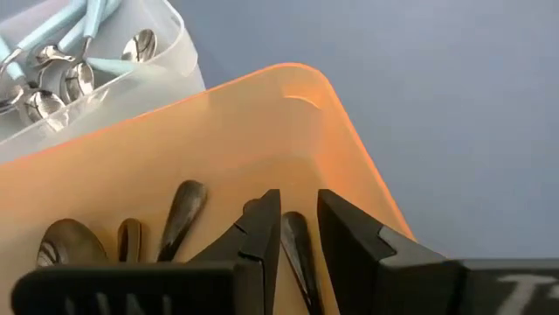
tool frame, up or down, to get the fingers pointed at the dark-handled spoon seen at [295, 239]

To aim directly at the dark-handled spoon seen at [295, 239], the end effector must shift, in its own frame, down.

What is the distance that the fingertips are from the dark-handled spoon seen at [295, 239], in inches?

The dark-handled spoon seen at [295, 239] lies roughly 1.6in from the fingertips.

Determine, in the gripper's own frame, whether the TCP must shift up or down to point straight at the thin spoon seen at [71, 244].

In the gripper frame, the vertical direction toward the thin spoon seen at [71, 244] is down.

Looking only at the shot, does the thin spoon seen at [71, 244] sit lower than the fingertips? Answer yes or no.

Yes.

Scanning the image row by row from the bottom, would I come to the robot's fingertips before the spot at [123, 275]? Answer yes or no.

No.

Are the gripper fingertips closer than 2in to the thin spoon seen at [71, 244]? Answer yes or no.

no

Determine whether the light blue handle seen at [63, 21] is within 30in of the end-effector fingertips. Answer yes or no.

yes

